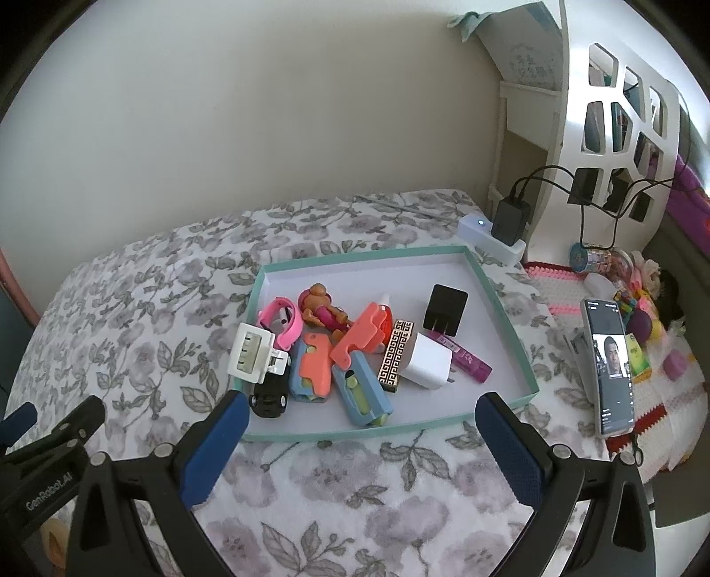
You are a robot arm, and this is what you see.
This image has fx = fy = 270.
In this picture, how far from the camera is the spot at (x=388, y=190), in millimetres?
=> The depth is 583 millimetres.
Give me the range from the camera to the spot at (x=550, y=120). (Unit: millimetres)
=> Somewhere near 281 millimetres.
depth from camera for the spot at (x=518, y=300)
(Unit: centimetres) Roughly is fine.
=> I'd estimate 33 centimetres.
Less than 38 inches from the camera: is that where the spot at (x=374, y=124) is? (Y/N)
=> Y
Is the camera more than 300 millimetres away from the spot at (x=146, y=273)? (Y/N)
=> Y
